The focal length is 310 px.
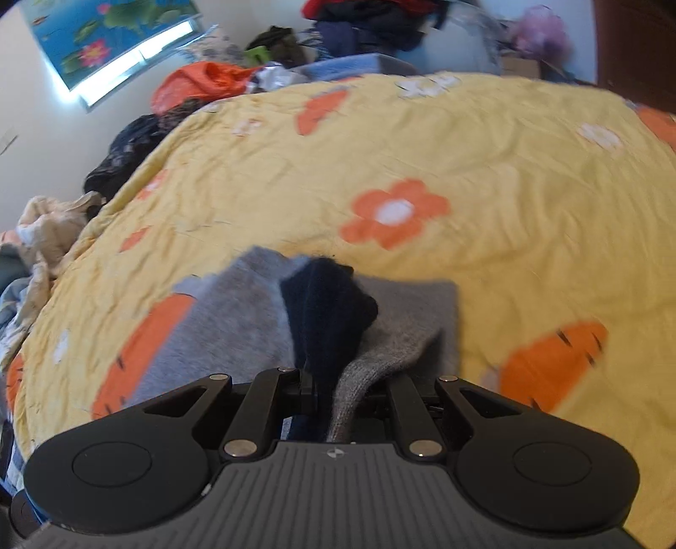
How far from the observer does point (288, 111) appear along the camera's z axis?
0.53 meters

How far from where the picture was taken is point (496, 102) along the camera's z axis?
33.5cm

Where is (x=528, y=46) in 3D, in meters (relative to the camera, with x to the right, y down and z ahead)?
(1.013, -1.230, 1.046)

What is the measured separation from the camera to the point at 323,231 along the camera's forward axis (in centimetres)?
29.9

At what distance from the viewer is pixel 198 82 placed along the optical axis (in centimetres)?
79.0

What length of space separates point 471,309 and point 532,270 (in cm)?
5.7

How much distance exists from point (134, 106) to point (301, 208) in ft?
7.11

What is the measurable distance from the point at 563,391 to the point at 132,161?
39.85 inches

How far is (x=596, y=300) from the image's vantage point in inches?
6.24

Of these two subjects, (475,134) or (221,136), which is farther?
(221,136)

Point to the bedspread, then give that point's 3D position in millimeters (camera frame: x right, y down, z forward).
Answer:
(423, 147), at (102, -155, 328)

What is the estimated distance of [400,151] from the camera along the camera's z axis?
337 millimetres

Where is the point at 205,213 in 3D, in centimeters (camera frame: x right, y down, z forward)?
(-18.1, -9.7, 40.9)

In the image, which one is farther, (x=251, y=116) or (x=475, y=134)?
(x=251, y=116)

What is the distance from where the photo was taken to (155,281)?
1.169 ft

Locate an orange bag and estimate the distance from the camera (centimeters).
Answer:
[202, 80], 78.2 centimeters

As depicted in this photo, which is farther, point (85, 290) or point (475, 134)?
point (85, 290)

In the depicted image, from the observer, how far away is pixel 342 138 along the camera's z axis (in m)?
0.40

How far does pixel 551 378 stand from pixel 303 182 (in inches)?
12.97
